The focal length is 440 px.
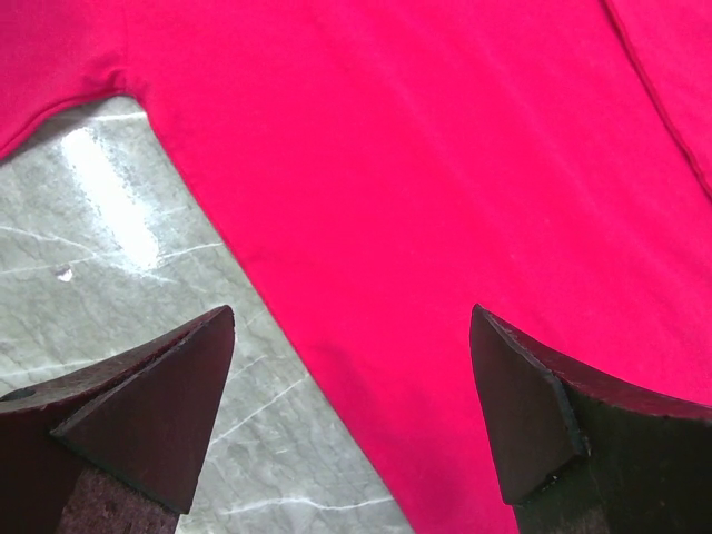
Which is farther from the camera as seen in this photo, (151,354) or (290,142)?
(290,142)

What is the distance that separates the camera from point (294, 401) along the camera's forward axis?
0.236m

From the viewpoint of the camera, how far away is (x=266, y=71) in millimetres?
238

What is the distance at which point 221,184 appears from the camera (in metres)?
0.234

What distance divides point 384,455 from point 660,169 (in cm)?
24.3

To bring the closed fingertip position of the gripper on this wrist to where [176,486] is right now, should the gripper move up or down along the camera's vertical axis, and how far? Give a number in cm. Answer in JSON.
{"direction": "down", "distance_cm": 3.6}

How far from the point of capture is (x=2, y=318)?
21.7cm

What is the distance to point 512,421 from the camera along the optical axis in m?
0.106

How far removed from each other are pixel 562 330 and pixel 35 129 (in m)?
0.308

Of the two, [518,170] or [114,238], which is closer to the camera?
[114,238]

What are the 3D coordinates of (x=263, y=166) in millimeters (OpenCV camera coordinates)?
(-55, -53, 237)

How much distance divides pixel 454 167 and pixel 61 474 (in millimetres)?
227

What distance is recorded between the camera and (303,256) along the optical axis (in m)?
0.239

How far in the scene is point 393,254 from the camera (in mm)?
246

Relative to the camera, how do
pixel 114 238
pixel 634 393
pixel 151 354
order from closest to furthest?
pixel 634 393
pixel 151 354
pixel 114 238

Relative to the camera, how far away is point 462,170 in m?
0.252

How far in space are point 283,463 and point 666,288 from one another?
0.827 feet

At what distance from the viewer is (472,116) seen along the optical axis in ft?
0.830

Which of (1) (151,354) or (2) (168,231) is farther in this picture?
(2) (168,231)

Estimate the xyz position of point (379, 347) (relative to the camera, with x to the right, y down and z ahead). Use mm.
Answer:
(8, 46, 243)

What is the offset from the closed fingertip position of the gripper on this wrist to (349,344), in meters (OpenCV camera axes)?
(-0.003, 0.025, 0.091)

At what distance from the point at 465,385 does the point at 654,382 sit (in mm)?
121

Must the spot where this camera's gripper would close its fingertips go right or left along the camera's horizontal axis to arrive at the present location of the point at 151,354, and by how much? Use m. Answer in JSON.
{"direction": "left", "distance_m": 0.044}

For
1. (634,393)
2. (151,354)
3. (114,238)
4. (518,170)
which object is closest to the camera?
(634,393)

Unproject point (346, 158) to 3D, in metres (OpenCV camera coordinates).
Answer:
(-0.010, -0.059, 0.243)

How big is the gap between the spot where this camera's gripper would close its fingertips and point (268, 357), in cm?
10.3

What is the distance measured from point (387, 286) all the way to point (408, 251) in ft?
0.075
